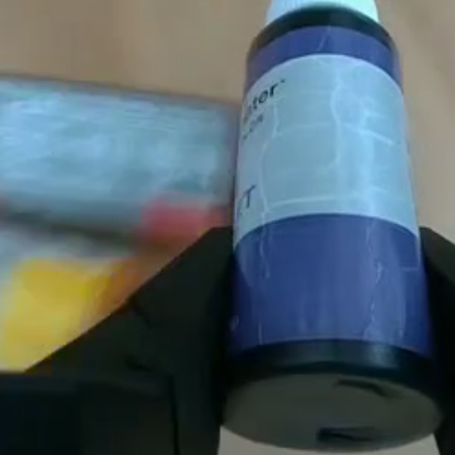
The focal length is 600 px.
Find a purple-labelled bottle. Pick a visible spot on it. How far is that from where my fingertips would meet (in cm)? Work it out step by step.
Where the fingertips would meet: pixel (317, 256), depth ≈ 11.0 cm
Purple-labelled bottle: pixel (332, 388), depth ≈ 7.7 cm
Forward = object depth − fingertip depth = 7.7 − 11.0 = -3.3 cm
Right of the fingertips ≈ -0.1 cm
Down from the fingertips ≈ 1.1 cm
Total distance = √(forward² + right² + down²) = √((-3.3)² + (-0.1)² + 1.1²) = 3.5 cm
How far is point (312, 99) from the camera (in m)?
0.103
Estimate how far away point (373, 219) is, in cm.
8.8
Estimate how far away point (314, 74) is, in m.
0.107
